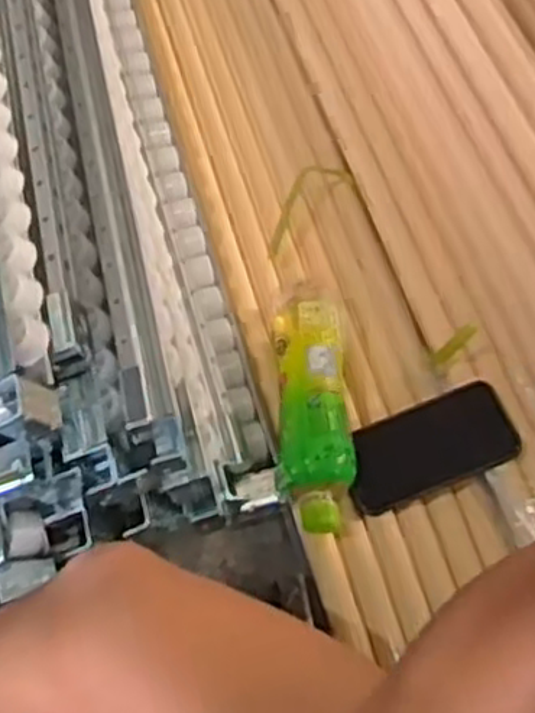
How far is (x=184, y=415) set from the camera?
0.754 metres

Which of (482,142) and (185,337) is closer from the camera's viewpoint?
(185,337)

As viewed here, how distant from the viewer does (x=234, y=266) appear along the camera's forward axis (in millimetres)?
935

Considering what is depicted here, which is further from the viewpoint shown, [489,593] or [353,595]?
[353,595]

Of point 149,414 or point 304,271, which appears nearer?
point 149,414

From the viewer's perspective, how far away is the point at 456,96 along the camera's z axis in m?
0.957

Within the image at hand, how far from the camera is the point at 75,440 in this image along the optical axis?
2.371 feet

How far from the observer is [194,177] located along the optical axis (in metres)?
0.975

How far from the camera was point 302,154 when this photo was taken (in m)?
0.998

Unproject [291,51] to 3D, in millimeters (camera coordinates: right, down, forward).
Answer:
(28, -359, 1061)

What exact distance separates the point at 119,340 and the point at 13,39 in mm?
313

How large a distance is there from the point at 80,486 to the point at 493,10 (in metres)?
0.659

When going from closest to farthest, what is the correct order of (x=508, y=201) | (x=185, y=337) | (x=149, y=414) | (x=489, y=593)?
(x=489, y=593), (x=149, y=414), (x=185, y=337), (x=508, y=201)

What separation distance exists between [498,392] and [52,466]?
0.399 metres

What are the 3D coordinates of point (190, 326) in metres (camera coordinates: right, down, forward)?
(-0.069, -0.028, 0.835)

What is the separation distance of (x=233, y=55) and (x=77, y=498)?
22.69 inches

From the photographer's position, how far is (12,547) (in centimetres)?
74.2

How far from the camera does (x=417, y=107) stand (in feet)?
3.190

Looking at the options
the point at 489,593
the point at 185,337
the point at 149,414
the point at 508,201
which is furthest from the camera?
the point at 508,201

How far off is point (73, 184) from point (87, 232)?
0.169 feet

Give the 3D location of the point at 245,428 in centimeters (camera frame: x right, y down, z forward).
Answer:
(-2.0, 6.1, 83.0)

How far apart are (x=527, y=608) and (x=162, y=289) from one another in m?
0.439

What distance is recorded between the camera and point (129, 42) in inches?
41.29
